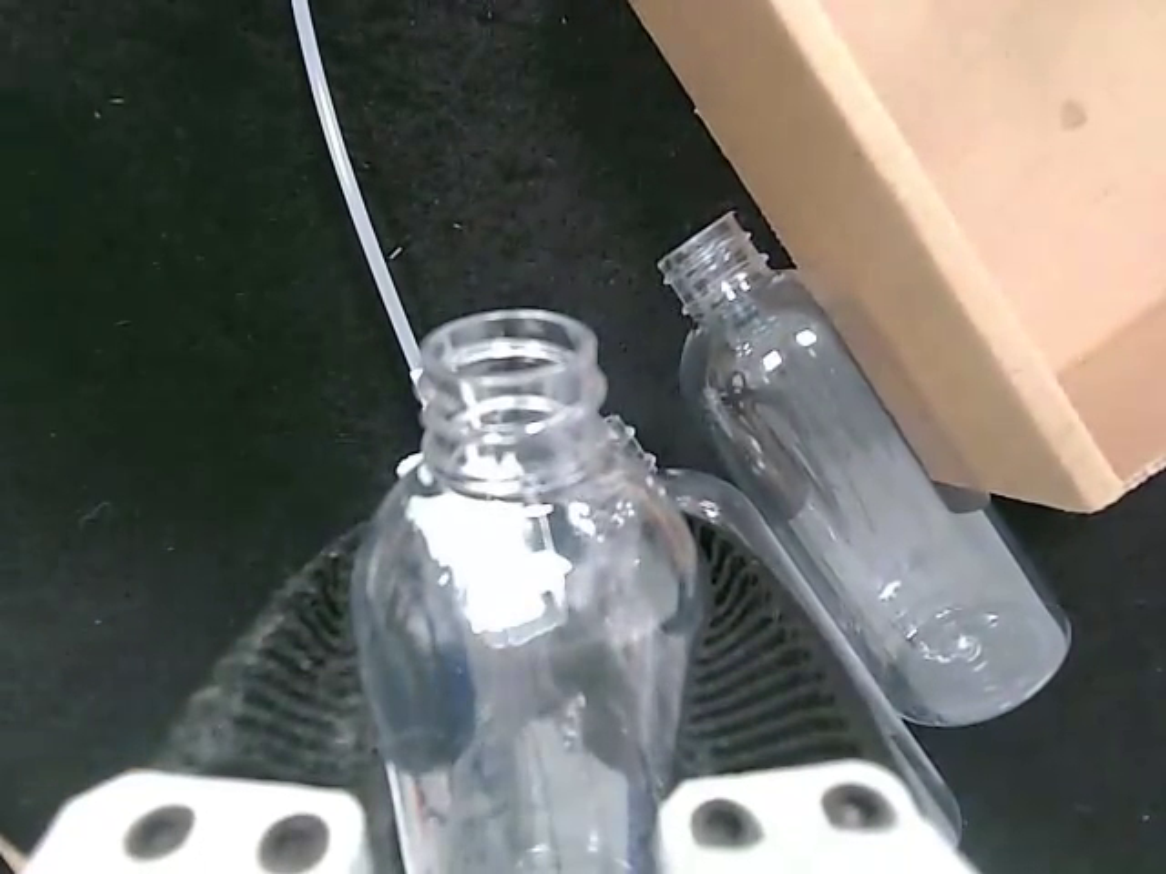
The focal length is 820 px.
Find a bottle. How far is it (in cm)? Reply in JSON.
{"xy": [930, 592], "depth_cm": 16.0}
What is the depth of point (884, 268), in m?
0.146
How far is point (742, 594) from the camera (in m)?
0.108
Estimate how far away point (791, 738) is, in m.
0.089
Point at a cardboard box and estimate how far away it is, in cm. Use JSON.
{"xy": [953, 159], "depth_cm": 18.8}
